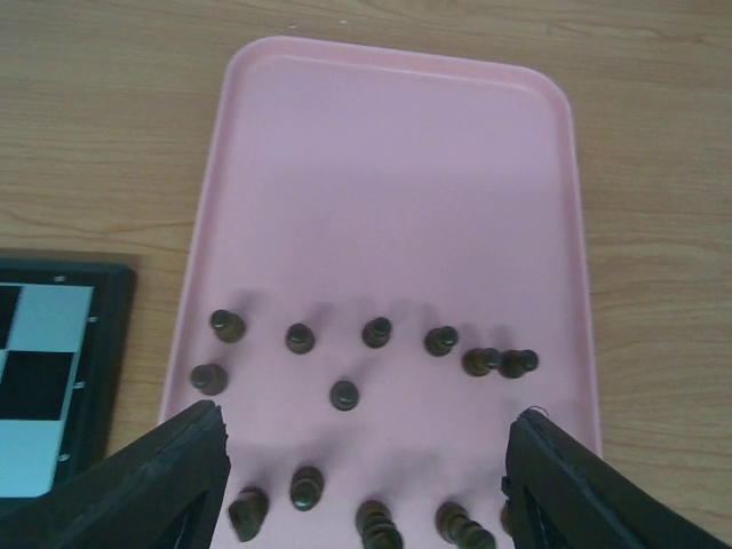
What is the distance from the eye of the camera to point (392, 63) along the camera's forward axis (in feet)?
0.979

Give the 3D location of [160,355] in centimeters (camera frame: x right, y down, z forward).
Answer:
(-10.8, 4.3, 23.3)

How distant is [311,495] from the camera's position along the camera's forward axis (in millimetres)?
196

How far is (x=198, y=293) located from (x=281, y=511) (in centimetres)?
11.8

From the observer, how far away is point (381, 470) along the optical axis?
0.226 metres

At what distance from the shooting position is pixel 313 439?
22.7 centimetres

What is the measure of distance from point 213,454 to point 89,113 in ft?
0.873

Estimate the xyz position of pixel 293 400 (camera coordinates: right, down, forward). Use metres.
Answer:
(-0.038, 0.066, 0.231)

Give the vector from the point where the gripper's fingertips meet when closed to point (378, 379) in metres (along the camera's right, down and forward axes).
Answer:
(0.005, 0.022, 0.143)

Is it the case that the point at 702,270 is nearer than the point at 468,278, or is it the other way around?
the point at 468,278

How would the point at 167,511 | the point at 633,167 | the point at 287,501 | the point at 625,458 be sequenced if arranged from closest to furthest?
the point at 167,511 < the point at 287,501 < the point at 625,458 < the point at 633,167

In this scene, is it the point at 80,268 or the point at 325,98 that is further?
the point at 325,98

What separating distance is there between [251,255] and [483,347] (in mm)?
140

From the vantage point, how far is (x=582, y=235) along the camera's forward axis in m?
0.266

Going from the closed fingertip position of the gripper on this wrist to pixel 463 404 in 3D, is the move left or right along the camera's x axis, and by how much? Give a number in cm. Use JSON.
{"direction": "right", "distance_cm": 5.1}

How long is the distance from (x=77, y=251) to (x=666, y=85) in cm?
40.9

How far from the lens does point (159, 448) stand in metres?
0.068

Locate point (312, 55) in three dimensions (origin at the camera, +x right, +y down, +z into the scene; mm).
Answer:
(-36, -144, 295)

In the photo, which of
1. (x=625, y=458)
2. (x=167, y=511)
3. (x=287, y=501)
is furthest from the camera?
(x=625, y=458)

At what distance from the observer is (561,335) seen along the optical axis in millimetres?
256

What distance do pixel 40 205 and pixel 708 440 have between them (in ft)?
1.310

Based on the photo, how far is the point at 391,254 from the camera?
26.1 cm

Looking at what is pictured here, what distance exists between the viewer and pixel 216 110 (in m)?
0.281

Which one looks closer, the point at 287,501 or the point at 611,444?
the point at 287,501

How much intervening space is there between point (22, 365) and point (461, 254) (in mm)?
232

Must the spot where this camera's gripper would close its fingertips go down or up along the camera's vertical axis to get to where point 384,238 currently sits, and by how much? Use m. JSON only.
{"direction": "up", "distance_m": 0.054}

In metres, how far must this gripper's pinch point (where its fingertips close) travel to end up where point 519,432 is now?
0.030
